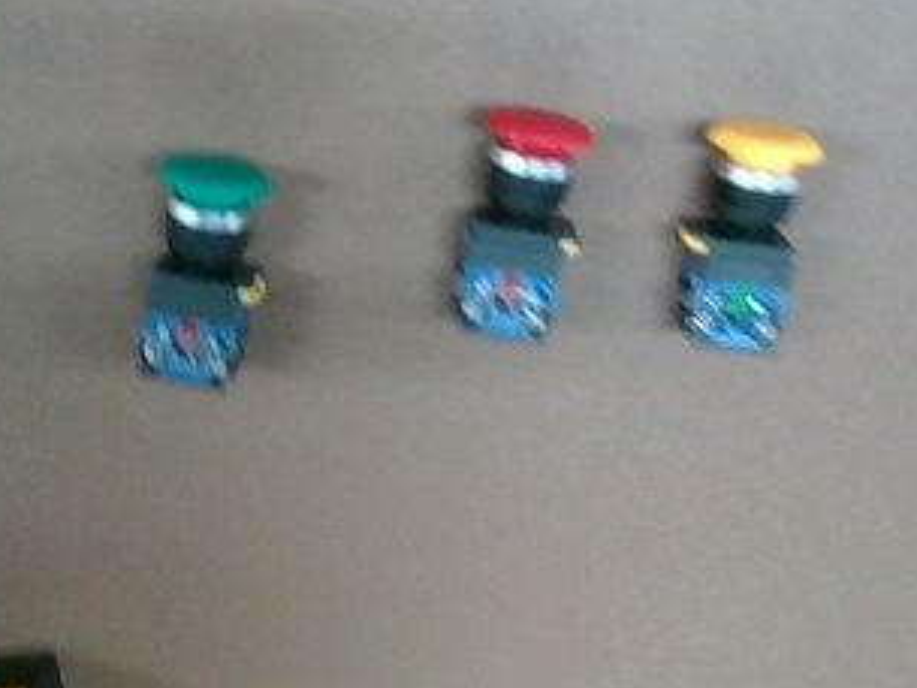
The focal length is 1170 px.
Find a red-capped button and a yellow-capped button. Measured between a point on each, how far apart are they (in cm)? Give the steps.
Red-capped button: pixel (526, 131), depth: about 39.0 cm
Yellow-capped button: pixel (761, 146), depth: about 39.3 cm
Difference across the image: about 7.9 cm
Depth difference = 39.3 - 39.0 = 0.3 cm
Straight-line distance = sqrt(difference across the image^2 + depth difference^2) = sqrt(7.9^2 + 0.3^2) = 7.9 cm
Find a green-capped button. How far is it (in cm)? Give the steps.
Pixel: (209, 179)
Edges: (164, 182), (269, 182)
Size in pixels = 269 - 164 = 105 px
Real size: about 3.5 cm
Depth = focal length * real size / size in pixels = 1170 * 3.5 / 105 = 39.0 cm
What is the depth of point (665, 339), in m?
0.444
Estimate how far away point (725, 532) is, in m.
0.472
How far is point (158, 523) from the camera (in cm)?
46.2
